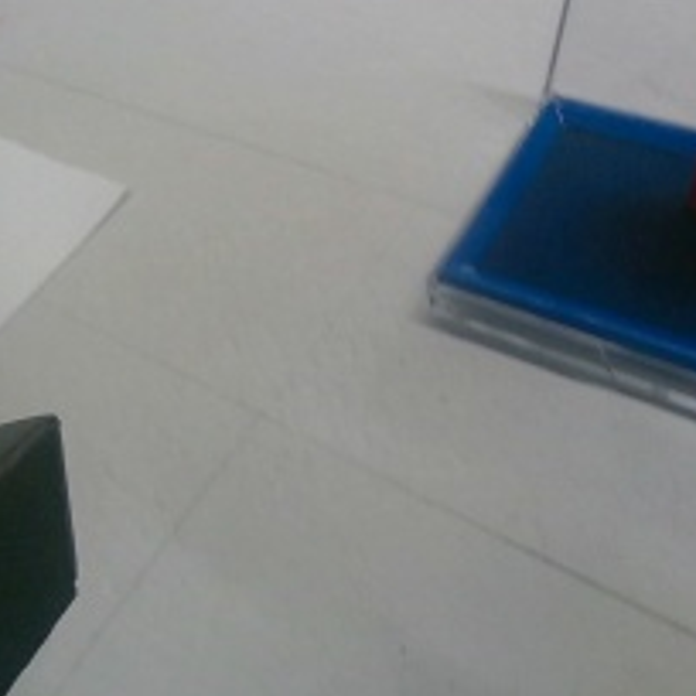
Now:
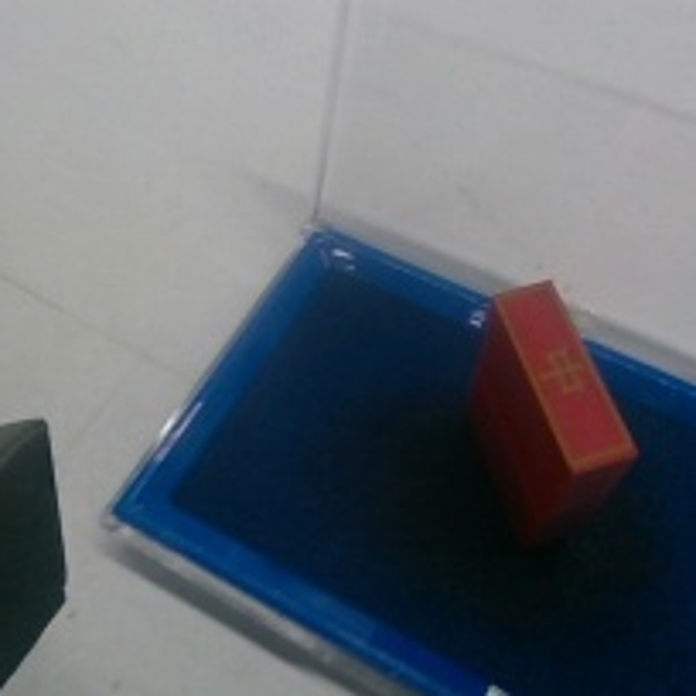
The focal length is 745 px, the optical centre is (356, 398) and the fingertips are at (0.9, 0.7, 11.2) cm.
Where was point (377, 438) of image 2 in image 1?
[621, 222]
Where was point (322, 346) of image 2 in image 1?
[568, 171]
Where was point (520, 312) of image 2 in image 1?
out of view
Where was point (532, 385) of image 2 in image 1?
out of view
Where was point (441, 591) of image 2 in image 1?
[690, 305]
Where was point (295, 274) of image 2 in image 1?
[539, 129]
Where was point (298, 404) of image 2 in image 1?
[557, 206]
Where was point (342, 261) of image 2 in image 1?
[573, 118]
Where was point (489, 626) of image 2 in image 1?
out of view
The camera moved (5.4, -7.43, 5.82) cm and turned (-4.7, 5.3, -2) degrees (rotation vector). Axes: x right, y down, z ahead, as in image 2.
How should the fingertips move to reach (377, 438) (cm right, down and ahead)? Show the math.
Match in image 1: (621, 222)
Lens distortion: small
With the camera's turn undone = (621, 222) rotated by (4.7, -5.3, 2) degrees = (557, 170)
Shift in y = 170 − 438 = -268 px
Pixels from centre = 170 − 398 = -228 px
Depth = (focal length × move down − pixels from centre × move ahead) ÷ shift = (745 × (-7.43) − (-228) × 5.82) ÷ (-268) = (-5535.35 − (-1326.96)) ÷ (-268) = -4208.39 ÷ (-268) = 15.7 cm
Right of the camera = (x − centre x) × depth ÷ focal length = (377 − 356) × 15.7 ÷ 745 = 0.4 cm
Down from the camera = (y − centre y) × depth ÷ focal length = (438 − 398) × 15.7 ÷ 745 = 0.8 cm
Offset = (right, down, depth) − fingertips = (0.4, 0.8, 15.7) − (0.9, 0.7, 11.2) = (-0.5, 0.1, 4.5) cm
Between the fingers? no
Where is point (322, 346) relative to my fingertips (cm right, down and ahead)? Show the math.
Match in image 1: (568, 171)
Lens distortion: small
With the camera's turn undone = (568, 171) rotated by (4.7, -5.3, 2) degrees = (509, 115)
Shift in y = 115 − 346 = -231 px
Pixels from centre = 115 − 398 = -283 px
Depth = (focal length × move down − pixels from centre × move ahead) ÷ shift = (745 × (-7.43) − (-283) × 5.82) ÷ (-231) = (-5535.35 − (-1647.06)) ÷ (-231) = -3888.29 ÷ (-231) = 16.8 cm
Right of the camera = (x − centre x) × depth ÷ focal length = (322 − 356) × 16.8 ÷ 745 = -0.8 cm
Down from the camera = (y − centre y) × depth ÷ focal length = (346 − 398) × 16.8 ÷ 745 = -1.2 cm
Offset = (right, down, depth) − fingertips = (-0.8, -1.2, 16.8) − (0.9, 0.7, 11.2) = (-1.7, -1.9, 5.6) cm
Between the fingers? no
